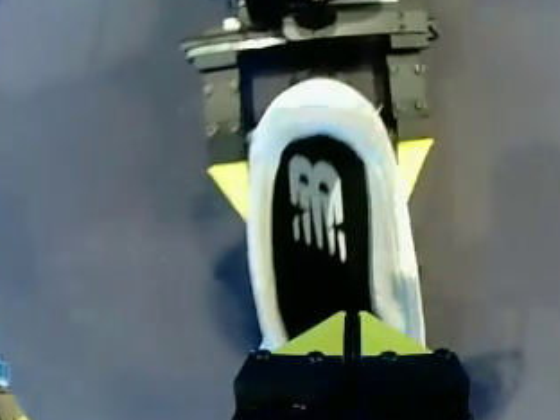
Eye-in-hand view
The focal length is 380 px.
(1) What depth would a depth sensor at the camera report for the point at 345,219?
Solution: ~20.7 cm.
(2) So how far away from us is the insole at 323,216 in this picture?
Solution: ~20.6 cm.
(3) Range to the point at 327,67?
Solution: ~23.2 cm.
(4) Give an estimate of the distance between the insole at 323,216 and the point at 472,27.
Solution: ~17.1 cm.
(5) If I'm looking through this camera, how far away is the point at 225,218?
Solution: ~25.0 cm.
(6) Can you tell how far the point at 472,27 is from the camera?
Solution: ~21.8 cm.
